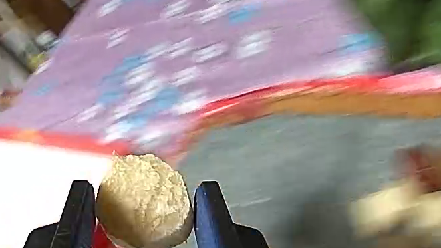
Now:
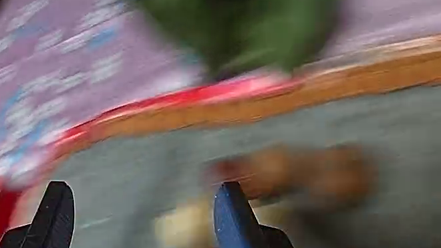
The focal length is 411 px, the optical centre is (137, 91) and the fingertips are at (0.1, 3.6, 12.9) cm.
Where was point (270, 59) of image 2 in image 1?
out of view
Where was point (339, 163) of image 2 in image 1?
out of view
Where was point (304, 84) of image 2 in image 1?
out of view
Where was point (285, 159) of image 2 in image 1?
out of view
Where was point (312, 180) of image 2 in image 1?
out of view
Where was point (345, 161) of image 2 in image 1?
out of view
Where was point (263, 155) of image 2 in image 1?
out of view
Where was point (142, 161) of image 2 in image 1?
[317, 142]
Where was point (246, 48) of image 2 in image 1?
[424, 46]
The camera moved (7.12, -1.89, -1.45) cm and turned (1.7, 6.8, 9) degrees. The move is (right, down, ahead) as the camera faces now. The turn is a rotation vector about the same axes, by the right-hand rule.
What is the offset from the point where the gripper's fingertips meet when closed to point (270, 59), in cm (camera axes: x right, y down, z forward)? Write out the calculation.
Same point in image 1: out of view, so can't triangulate
Estimated depth ≈ 20.4 cm
Right of the camera ≈ 6.8 cm
Down from the camera ≈ -1.7 cm
From the fingertips = (right, down, depth) − fingertips = (6.8, -1.7, 20.4) − (0.1, 3.6, 12.9) = (6.7, -5.3, 7.5) cm
Between the fingers? no
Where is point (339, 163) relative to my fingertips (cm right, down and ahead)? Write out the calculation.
Same point in image 1: out of view, so can't triangulate
Estimated depth ≈ 14.7 cm
Right of the camera ≈ 8.0 cm
Down from the camera ≈ 2.8 cm
From the fingertips = (right, down, depth) − fingertips = (8.0, 2.8, 14.7) − (0.1, 3.6, 12.9) = (7.9, -0.8, 1.8) cm
Between the fingers? no
